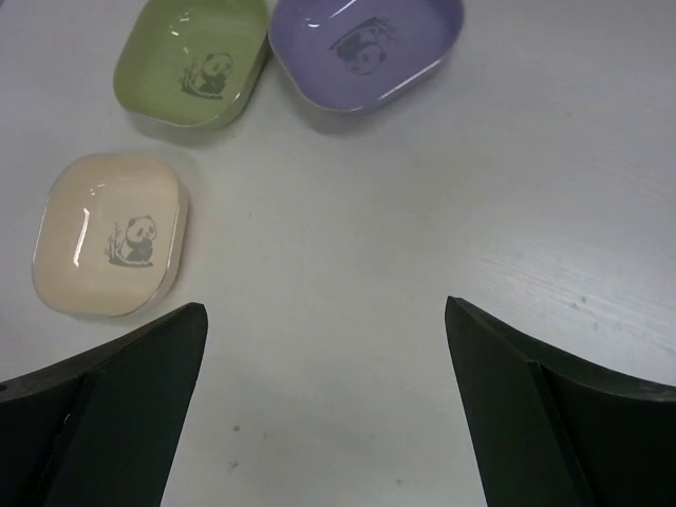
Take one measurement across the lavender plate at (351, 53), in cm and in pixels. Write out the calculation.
Physical size ≈ 13.7 cm
Edge pixels: (277, 55), (445, 55)
Size in pixels = 445 - 277 = 168 px
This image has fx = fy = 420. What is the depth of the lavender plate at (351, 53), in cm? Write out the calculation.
Distance from the camera = focal length × physical size / size in pixels = 420 × 13.7 / 168 = 34.2 cm
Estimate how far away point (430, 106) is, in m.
0.337
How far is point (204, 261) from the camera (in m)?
0.360
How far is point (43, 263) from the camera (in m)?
0.373
